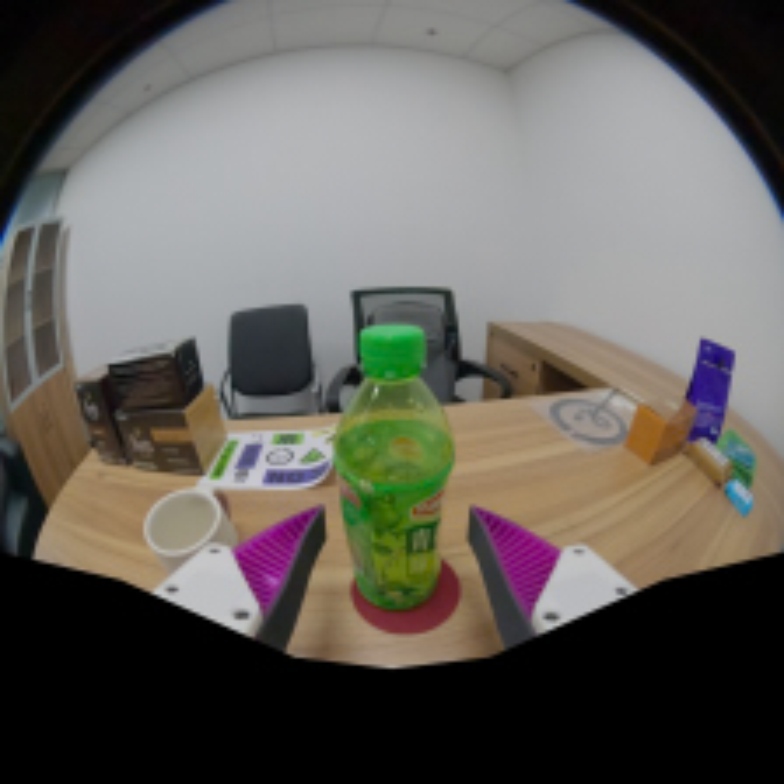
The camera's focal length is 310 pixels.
**Question:** Tell me the distance between the camera and the white cup.
(A) 5.5 cm
(B) 10.6 cm
(C) 20.1 cm
(D) 2.9 cm
**Answer:** (C) 20.1 cm

**Question:** For my lab report, what is the width of the green bottle?
(A) 5.3 cm
(B) 3.1 cm
(C) 1.1 cm
(D) 1.8 cm
**Answer:** (A) 5.3 cm

**Question:** I need to know which of the round red coaster and the desk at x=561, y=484 is farther from the camera.
(A) the desk
(B) the round red coaster
**Answer:** (A) the desk

